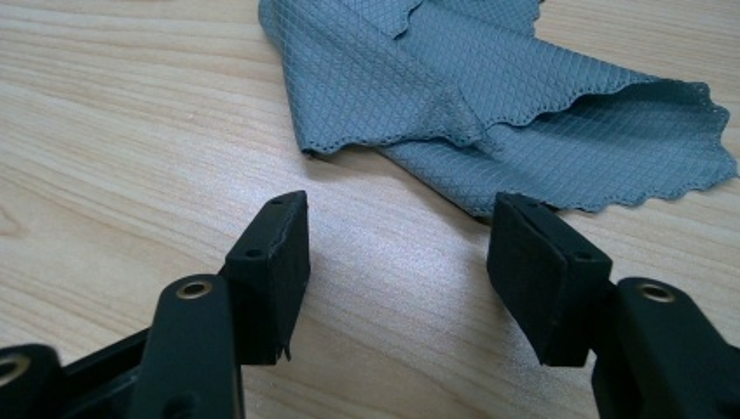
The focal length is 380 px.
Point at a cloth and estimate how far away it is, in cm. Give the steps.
Location: (489, 96)
Opposite edges: (290, 109), (725, 109)
Size in pixels = 725 − 290 = 435 px
Physical size ≈ 14.7 cm
Depth = focal length × physical size ÷ size in pixels = 380 × 14.7 ÷ 435 = 12.8 cm
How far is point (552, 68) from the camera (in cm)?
12.9
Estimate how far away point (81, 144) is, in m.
0.13
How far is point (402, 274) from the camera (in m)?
0.11
